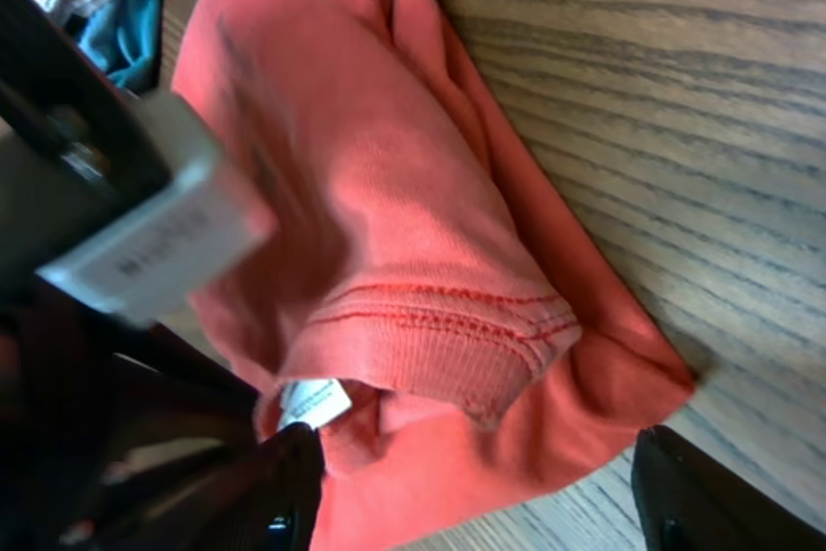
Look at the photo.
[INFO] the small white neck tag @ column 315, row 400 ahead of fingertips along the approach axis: 1.8 inches
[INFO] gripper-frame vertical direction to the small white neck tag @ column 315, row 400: down
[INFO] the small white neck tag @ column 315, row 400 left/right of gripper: left
